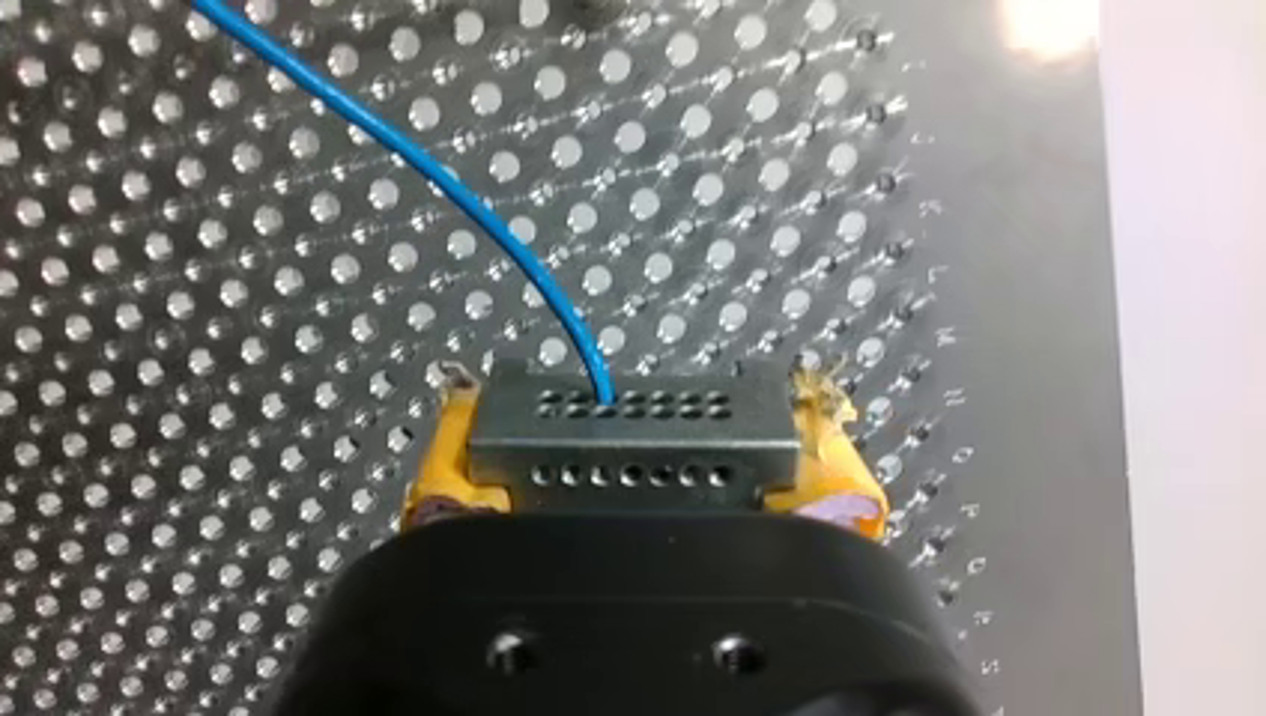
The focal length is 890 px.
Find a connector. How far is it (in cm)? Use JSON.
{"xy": [628, 454], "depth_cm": 11.7}
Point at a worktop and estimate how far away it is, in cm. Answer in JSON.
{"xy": [225, 448], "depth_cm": 32.0}
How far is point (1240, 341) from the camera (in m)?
0.28
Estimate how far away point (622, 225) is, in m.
0.28
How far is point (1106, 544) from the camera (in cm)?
29.6
